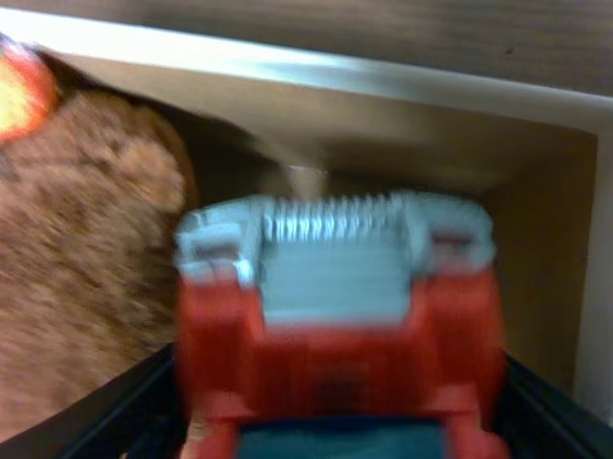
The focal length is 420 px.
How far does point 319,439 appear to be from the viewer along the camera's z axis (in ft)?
0.228

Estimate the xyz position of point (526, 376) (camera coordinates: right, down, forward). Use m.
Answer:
(0.043, 0.029, 0.079)

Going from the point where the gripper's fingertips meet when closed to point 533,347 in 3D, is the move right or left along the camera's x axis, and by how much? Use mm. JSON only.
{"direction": "right", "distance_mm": 51}

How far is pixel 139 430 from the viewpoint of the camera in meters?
0.085

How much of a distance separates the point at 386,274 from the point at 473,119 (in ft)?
0.137

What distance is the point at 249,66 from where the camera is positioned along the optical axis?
89 mm

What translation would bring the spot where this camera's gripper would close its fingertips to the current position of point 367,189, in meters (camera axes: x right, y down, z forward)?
(0.021, -0.052, 0.085)

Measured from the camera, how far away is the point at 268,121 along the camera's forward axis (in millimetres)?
122

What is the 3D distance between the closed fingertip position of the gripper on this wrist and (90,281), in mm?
61

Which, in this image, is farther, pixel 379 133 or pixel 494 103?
pixel 379 133

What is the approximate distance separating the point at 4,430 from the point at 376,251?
8.8 cm

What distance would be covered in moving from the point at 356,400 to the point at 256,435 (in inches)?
0.71

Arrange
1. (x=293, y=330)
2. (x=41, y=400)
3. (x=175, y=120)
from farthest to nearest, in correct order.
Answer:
(x=175, y=120), (x=41, y=400), (x=293, y=330)

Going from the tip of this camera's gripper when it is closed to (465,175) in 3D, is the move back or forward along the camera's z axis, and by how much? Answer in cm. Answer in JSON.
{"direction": "forward", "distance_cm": 4.4}

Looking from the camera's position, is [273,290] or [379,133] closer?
[273,290]

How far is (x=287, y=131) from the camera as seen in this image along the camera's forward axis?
0.423 ft

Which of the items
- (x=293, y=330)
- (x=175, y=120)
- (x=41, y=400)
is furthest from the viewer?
(x=175, y=120)

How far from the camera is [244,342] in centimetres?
7.3

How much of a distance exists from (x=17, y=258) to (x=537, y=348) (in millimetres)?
124

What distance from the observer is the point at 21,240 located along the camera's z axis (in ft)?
0.321

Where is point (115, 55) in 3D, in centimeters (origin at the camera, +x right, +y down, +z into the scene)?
(-4.2, -3.9, 9.3)

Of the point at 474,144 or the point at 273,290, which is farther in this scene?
the point at 474,144

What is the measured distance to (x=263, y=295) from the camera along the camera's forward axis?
0.248ft

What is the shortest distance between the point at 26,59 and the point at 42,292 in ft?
0.178

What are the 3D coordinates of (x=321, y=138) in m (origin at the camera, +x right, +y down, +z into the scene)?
(0.005, -0.028, 0.129)

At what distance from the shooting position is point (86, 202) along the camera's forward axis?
104 mm
